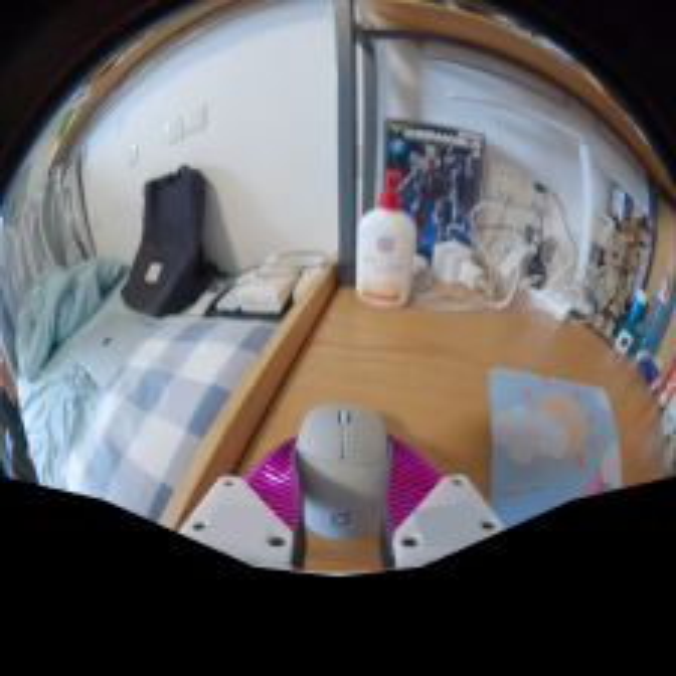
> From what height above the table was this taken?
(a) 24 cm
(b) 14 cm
a
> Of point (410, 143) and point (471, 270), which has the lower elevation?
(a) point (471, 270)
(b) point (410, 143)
a
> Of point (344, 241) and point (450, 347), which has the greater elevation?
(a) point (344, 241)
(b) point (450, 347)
a
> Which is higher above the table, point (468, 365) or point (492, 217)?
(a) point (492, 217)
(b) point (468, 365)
a
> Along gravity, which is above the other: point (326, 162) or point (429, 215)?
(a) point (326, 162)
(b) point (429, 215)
a
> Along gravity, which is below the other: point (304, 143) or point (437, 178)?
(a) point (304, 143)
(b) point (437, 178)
b
